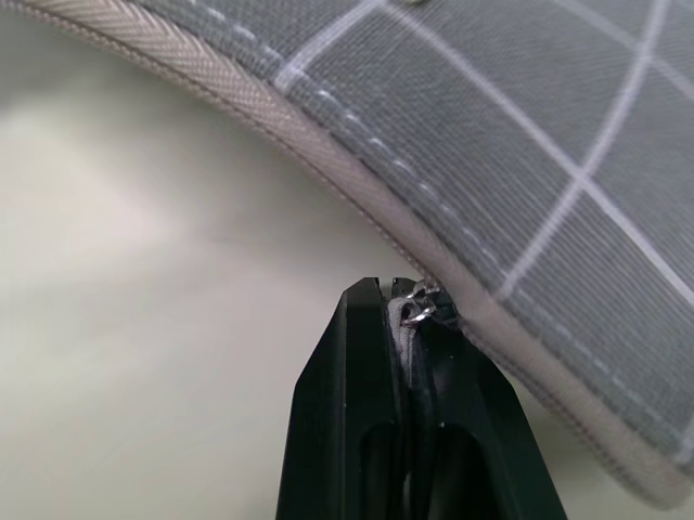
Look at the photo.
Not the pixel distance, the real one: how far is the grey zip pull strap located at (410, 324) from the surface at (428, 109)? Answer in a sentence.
That's roughly 1.4 in.
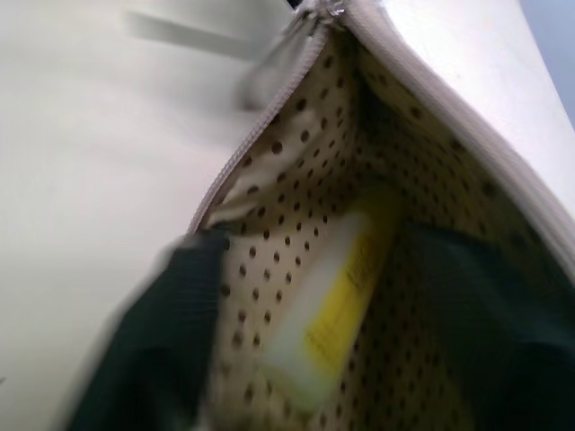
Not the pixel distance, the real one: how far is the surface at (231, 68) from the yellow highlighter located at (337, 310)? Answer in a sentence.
That's roughly 5.6 in.
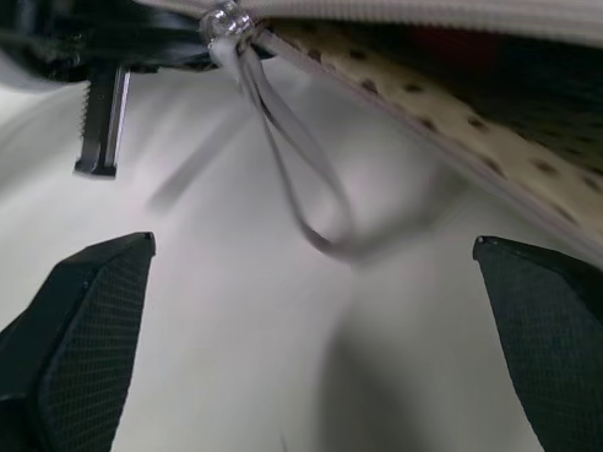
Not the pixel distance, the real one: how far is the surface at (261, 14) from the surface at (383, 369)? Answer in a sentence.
That's roughly 3.5 in.
